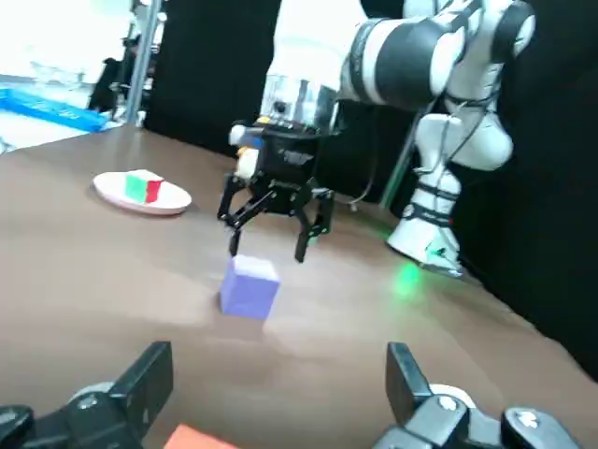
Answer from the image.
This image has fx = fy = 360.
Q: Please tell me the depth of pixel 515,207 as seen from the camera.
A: approximately 97.9 centimeters
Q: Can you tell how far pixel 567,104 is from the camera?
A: approximately 90.2 centimeters
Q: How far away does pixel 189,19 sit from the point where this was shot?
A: approximately 135.4 centimeters
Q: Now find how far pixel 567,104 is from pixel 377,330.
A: approximately 80.2 centimeters
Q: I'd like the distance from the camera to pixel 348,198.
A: approximately 161.6 centimeters
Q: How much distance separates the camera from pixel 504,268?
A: approximately 96.9 centimeters
